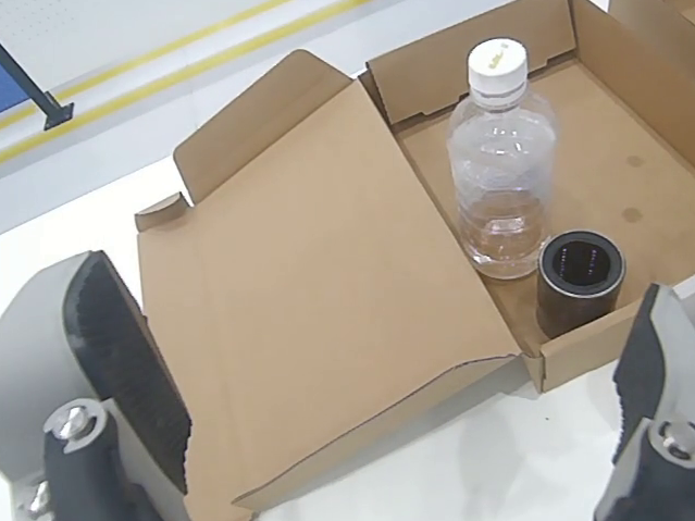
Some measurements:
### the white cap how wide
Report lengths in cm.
2.9

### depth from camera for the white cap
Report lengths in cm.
26.1

